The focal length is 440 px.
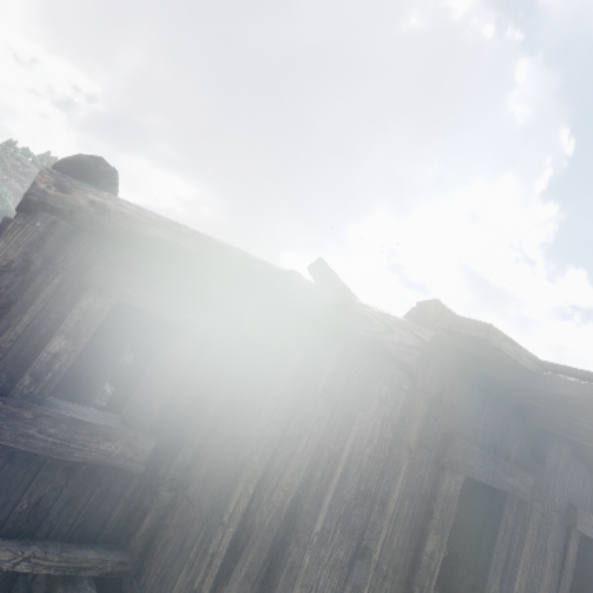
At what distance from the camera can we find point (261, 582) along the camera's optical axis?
3.03m

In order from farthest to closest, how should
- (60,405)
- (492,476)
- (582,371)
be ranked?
(60,405) > (492,476) > (582,371)

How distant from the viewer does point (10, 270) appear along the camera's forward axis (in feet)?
11.8

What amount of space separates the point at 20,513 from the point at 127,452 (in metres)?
0.80

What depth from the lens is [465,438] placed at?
3.33 meters

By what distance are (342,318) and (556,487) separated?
9.05 ft

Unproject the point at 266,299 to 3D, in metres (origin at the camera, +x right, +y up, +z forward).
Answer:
(-0.30, -0.02, 4.87)

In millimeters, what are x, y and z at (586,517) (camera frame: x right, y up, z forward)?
(2994, -2276, 4380)

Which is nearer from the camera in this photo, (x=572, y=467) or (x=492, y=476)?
(x=492, y=476)

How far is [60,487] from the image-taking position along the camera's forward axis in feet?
12.8

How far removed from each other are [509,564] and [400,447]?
1.90 m

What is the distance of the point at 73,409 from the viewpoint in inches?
161

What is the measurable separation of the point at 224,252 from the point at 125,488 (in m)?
2.30

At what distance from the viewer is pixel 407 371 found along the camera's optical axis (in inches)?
119

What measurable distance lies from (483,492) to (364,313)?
1870 millimetres

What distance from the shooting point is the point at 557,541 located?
4227 mm

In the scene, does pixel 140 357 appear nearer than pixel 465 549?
No

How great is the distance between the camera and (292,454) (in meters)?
3.45

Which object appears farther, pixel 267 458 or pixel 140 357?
pixel 140 357

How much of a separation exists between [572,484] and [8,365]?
532cm

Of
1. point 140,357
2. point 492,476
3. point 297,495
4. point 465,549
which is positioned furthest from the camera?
point 140,357

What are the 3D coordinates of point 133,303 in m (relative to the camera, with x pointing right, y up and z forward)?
(-1.41, -0.05, 4.10)

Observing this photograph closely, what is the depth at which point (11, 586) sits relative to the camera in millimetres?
5558
